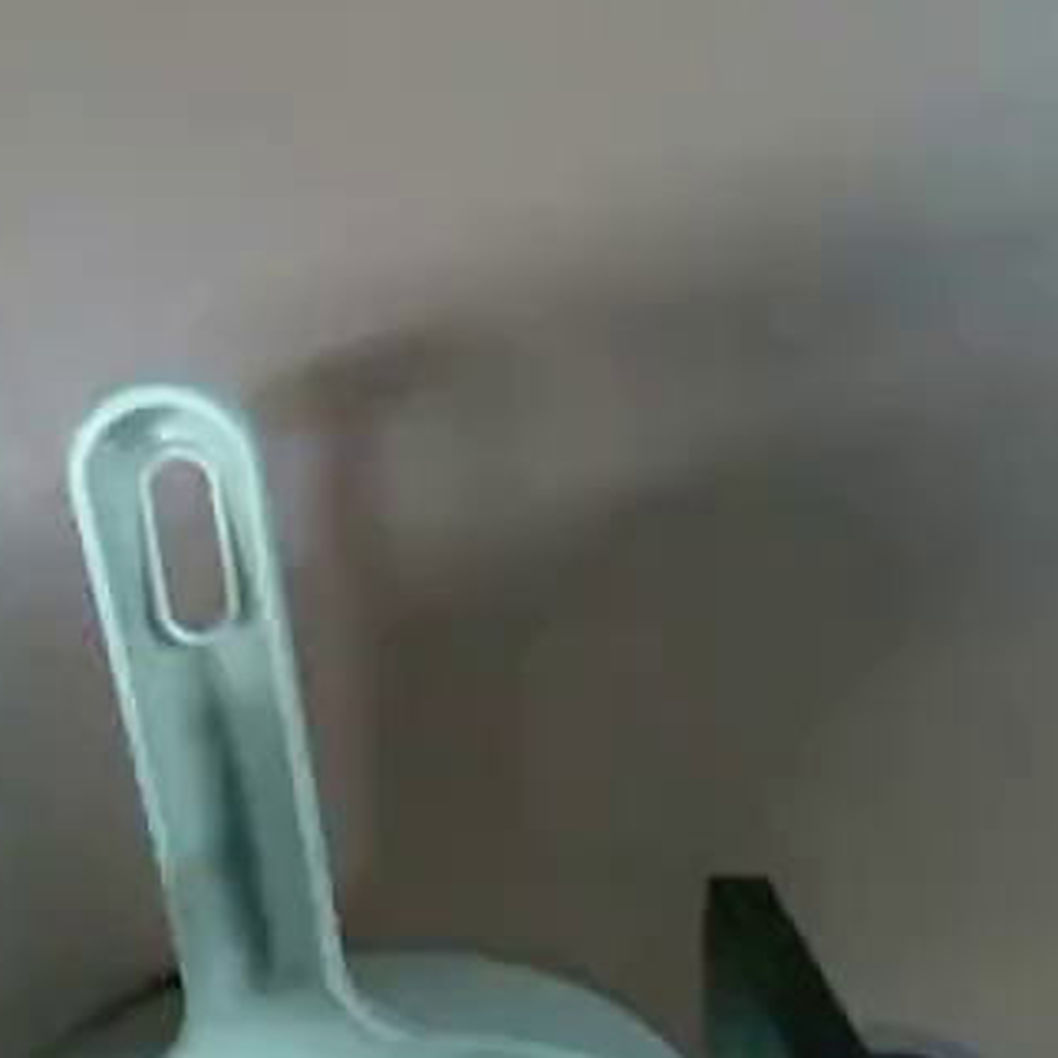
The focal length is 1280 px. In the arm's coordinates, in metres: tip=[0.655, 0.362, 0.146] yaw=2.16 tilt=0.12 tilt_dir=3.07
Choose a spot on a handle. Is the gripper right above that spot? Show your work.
Handle: at (212, 710)
Going straight down, the gripper lands at: (335, 676)
Gap right in the image ~ -0.022 m
Gap up in the image ~ 0.009 m (measured in the arm's xy plane; from this camera angle, the point appears below the landing spot)
Image right, in the arm's axes = (cos(yaw), sin(yaw)) = (cos(2.16), sin(2.16)) = (-0.556, 0.831)
Image up, in the arm's axes = (-sin(yaw), cos(yaw)) = (-0.831, -0.556)
Move = gap right * image right + gap up * image up = -0.022 * (-0.556, 0.831) + 0.009 * (-0.831, -0.556) = (0.005, -0.023) m
New position = tip + move = (0.655, 0.362) + (0.005, -0.023) = (0.660, 0.339) m
Length of the move = sqrt(0.005**2 + (-0.023)**2) = 0.024 m
Lined up (within 0.02 m)? 0.024 >= 0.02, so no
